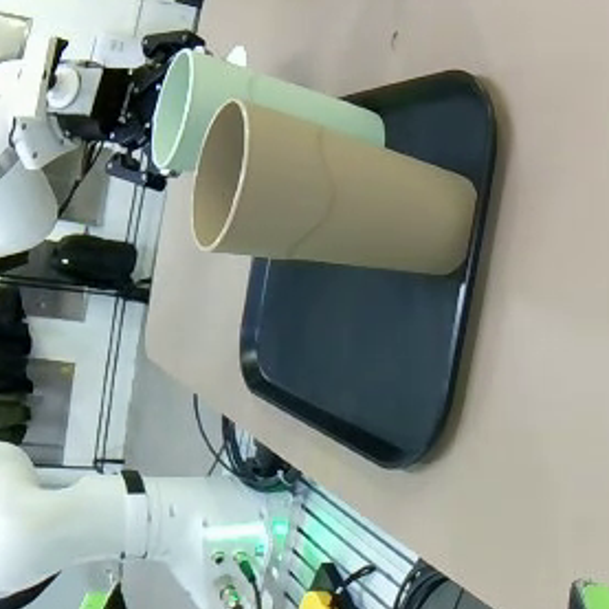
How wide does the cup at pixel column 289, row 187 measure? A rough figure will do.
7 cm.

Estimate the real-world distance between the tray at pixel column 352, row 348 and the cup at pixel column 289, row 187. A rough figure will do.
21 cm.

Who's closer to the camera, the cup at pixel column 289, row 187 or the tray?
The cup.

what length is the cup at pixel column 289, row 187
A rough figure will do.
17 cm.

